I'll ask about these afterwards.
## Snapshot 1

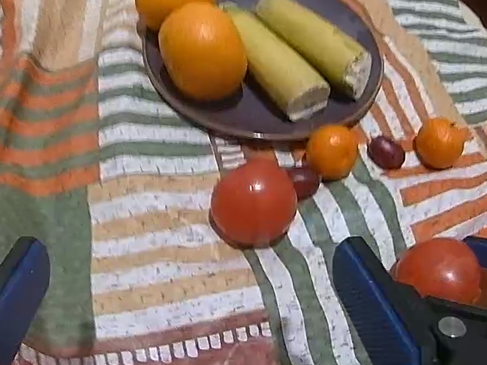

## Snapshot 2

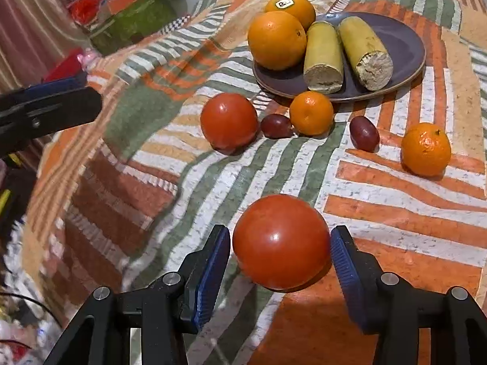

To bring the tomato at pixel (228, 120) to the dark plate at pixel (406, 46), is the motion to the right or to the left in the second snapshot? right
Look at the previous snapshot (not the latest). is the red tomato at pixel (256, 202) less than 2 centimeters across no
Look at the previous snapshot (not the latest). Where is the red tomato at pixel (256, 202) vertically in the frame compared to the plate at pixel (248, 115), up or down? down
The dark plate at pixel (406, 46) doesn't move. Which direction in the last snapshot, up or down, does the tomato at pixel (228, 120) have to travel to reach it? up
